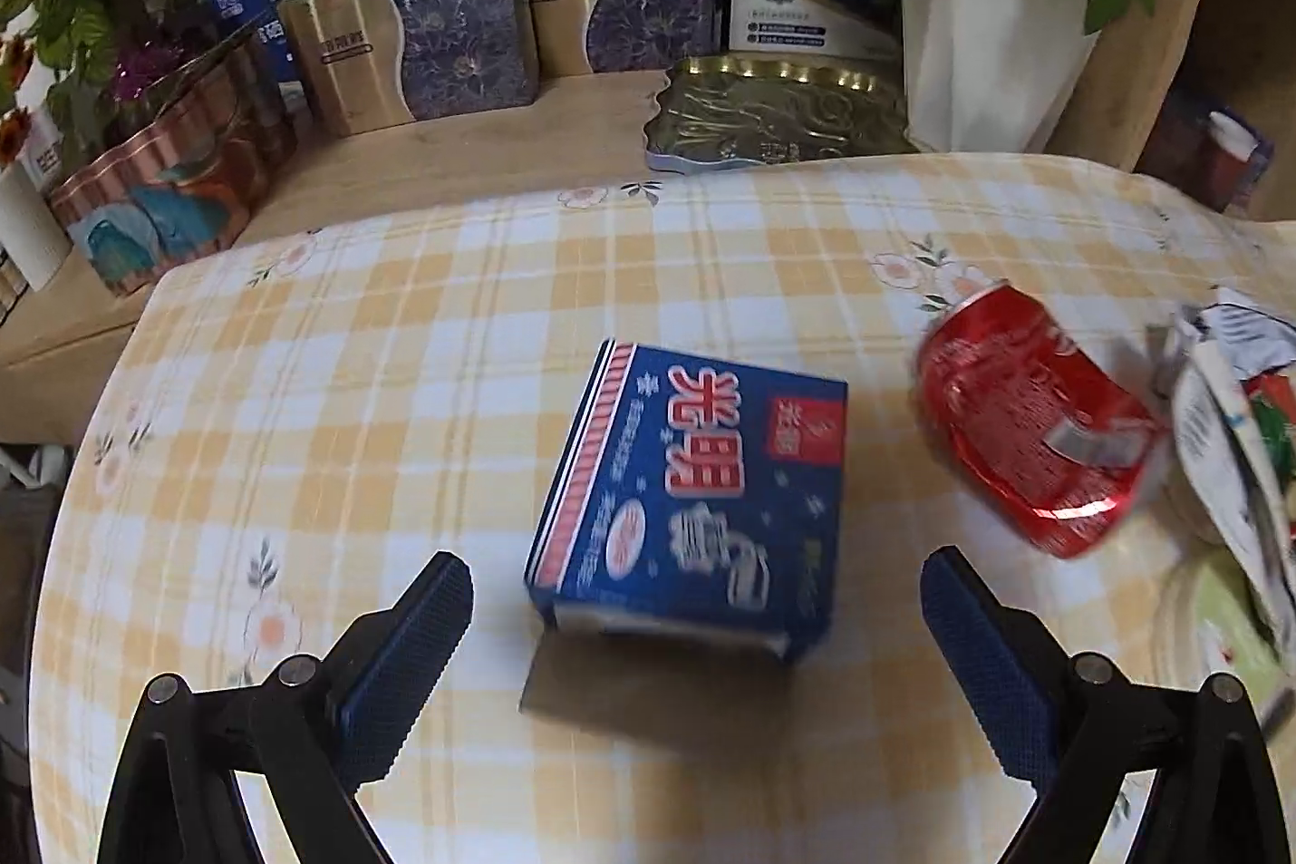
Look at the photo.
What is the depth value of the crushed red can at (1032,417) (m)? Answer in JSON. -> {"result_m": 0.170}
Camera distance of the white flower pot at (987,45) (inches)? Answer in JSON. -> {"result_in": 11.3}
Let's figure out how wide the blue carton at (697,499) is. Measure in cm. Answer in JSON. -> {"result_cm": 8.0}
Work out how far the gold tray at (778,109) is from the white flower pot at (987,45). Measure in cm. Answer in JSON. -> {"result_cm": 18.8}
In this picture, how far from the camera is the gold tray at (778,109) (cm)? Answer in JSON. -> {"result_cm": 42.4}
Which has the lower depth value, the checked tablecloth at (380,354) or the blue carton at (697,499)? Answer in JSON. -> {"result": "blue carton"}
